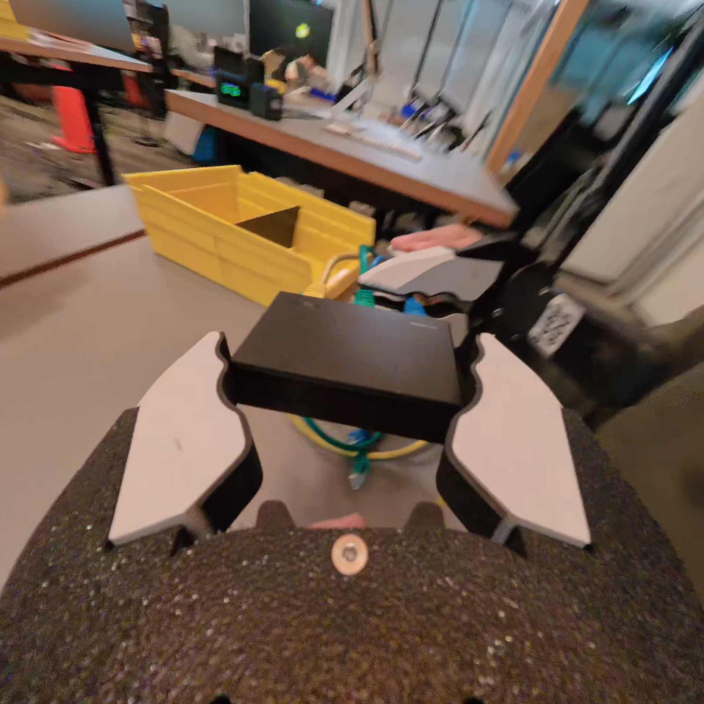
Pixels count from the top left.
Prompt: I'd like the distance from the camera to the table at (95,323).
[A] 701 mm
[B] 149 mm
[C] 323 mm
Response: C

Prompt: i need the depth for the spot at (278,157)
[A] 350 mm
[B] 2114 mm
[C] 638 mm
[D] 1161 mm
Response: C

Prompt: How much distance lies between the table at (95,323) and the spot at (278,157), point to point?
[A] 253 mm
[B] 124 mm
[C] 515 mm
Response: C

